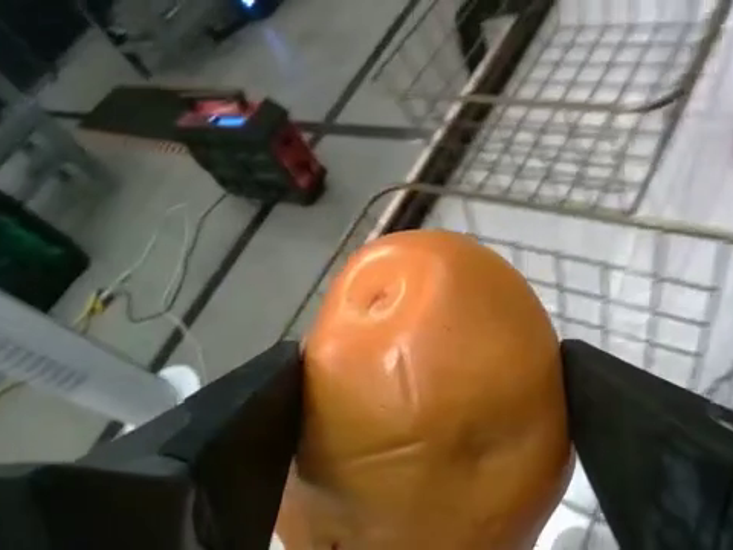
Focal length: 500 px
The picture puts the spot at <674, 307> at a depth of 0.32 metres.
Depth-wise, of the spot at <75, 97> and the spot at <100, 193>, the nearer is the spot at <100, 193>.
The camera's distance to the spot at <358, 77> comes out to 2.23 metres.
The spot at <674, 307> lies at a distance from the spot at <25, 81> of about 5.00 metres.
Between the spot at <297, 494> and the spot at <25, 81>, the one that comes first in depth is the spot at <297, 494>.
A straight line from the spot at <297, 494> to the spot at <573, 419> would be 0.06 metres long.
